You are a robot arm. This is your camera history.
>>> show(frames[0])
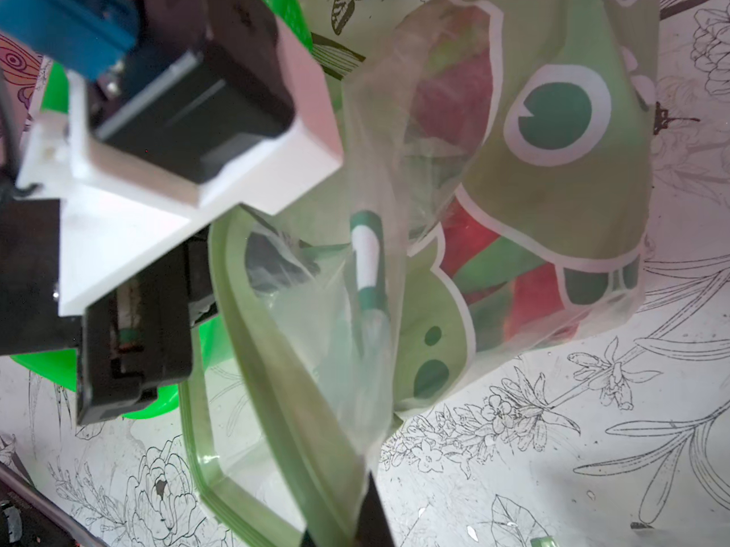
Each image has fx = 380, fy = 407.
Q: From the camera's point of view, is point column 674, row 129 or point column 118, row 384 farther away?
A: point column 674, row 129
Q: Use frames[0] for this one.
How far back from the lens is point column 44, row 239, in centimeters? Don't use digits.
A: eleven centimetres
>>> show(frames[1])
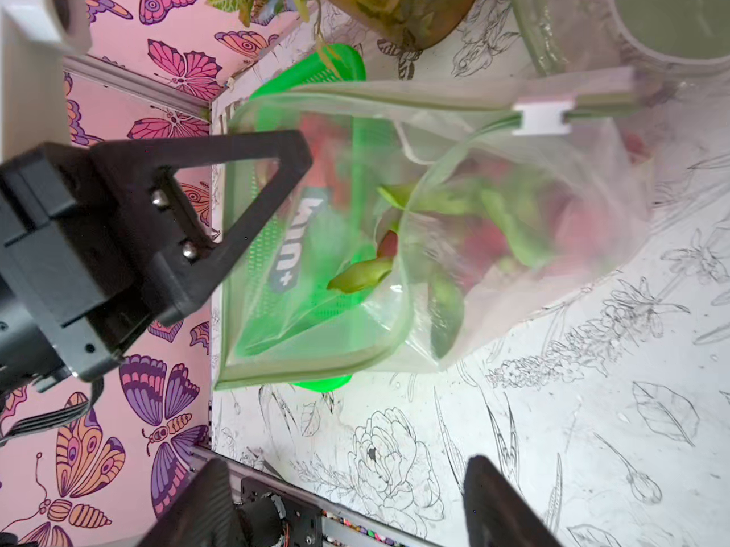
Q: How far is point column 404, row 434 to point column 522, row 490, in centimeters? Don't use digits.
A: fourteen centimetres
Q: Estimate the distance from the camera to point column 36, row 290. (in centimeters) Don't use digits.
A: eleven centimetres
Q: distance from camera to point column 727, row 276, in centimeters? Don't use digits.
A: twenty-nine centimetres
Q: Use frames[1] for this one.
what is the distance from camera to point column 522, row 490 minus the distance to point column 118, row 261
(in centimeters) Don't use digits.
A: twenty-five centimetres
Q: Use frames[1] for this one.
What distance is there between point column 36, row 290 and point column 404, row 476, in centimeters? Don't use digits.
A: forty-five centimetres
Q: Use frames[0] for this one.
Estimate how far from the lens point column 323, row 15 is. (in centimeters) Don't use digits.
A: thirty-seven centimetres
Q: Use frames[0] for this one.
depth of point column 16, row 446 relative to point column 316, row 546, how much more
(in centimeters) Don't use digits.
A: thirty-nine centimetres
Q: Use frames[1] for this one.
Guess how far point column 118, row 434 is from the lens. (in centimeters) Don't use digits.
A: seventy-three centimetres
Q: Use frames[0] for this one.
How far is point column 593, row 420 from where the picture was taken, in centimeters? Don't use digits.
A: twenty-five centimetres
